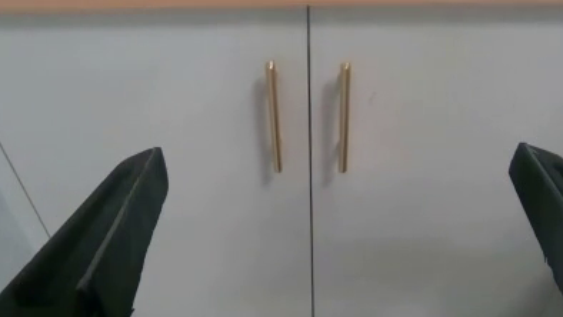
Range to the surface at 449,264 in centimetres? 73.7cm.
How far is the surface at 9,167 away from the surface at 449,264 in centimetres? It comes to 66.4cm.
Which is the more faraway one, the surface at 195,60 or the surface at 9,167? It's the surface at 9,167.
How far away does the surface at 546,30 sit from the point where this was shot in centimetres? Roughly 48.2cm.
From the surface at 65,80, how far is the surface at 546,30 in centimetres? That's roughly 53.3cm.
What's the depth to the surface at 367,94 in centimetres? It's about 54.3cm away.
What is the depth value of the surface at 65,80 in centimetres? Close to 54.2cm.
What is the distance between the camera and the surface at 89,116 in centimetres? Roughly 57.3cm.
